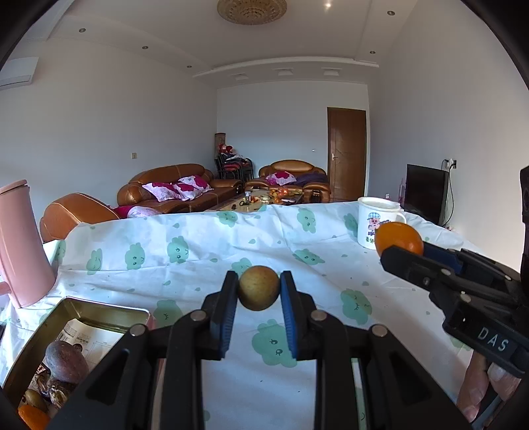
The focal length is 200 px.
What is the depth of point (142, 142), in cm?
249.4
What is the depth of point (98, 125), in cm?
170.3
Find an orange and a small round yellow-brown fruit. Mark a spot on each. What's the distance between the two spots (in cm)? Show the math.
Orange: pixel (398, 236), depth ~ 11.6 cm
Small round yellow-brown fruit: pixel (259, 287), depth ~ 10.6 cm
Offset in the image plane ~ 10.0 cm
Depth offset = 11.6 - 10.6 = 1.0 cm
Total distance = sqrt(offset in the image plane**2 + depth offset**2) = sqrt(10.0**2 + 1.0**2) = 10.0 cm
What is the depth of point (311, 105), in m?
3.764
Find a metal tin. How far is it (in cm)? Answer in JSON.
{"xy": [99, 313], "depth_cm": 16.9}
